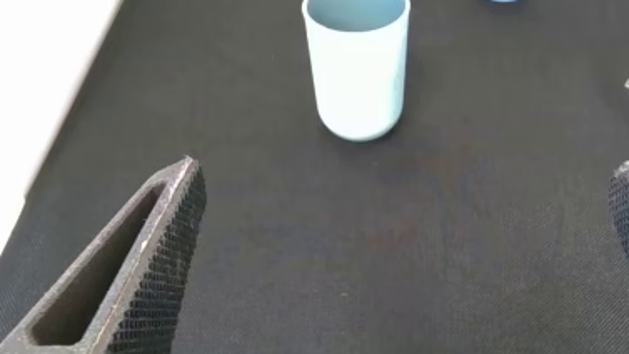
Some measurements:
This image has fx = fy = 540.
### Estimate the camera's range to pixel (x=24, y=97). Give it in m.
0.441 meters

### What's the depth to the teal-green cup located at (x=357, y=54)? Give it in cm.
34.8 centimeters

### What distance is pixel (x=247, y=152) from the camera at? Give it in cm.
42.0 centimeters

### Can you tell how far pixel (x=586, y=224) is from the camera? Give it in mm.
340 millimeters

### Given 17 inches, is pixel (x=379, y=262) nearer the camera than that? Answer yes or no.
yes

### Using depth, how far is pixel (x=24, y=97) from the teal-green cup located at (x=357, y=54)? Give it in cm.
27.1 centimeters

